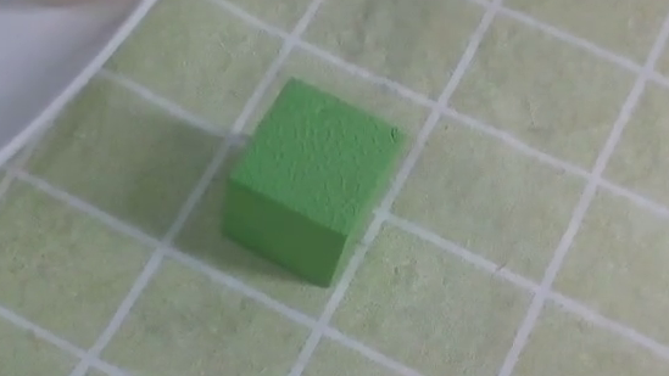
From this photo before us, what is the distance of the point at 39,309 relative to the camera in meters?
0.28

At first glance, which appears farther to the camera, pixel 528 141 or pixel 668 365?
pixel 528 141

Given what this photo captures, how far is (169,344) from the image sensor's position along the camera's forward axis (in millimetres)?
285

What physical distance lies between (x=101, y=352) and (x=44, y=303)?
21 mm

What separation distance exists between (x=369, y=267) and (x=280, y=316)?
29 mm

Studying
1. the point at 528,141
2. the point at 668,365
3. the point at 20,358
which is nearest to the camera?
the point at 20,358

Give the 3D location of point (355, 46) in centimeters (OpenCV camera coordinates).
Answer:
(0.6, -4.2, 33.9)

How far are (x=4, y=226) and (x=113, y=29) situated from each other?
64 mm

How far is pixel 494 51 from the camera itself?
34.4 centimetres

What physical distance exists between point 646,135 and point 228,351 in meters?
0.14

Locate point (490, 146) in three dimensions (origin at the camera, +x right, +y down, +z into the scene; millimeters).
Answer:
(44, -12, 328)

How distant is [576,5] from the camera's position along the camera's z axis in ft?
1.17

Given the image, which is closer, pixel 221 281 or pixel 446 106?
pixel 221 281

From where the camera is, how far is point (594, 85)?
0.34 m

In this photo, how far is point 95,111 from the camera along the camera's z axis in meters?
0.32

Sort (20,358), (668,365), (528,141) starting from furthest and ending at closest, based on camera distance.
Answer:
(528,141)
(668,365)
(20,358)

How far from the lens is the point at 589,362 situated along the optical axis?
30.0cm

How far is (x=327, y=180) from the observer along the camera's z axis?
10.86 inches

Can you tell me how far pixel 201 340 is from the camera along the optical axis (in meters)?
0.29

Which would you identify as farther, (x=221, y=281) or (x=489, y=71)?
(x=489, y=71)

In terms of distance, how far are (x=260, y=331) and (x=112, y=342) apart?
0.04 meters

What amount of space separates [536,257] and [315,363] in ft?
0.23

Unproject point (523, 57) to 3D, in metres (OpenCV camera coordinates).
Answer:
(0.056, -0.038, 0.344)
